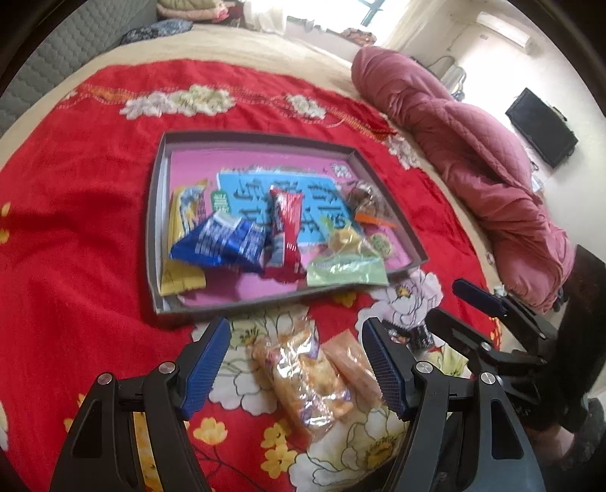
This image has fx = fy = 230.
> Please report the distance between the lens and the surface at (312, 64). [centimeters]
Somewhere near 74.9 cm.
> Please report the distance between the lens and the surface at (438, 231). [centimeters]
Somewhere near 39.8 cm.
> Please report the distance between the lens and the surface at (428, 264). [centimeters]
Somewhere near 30.9 cm.
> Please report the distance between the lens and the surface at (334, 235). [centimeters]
Somewhere near 23.3 cm.
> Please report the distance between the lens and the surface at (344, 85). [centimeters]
Somewhere near 72.6 cm.
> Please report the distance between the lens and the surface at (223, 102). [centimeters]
Somewhere near 33.1 cm.
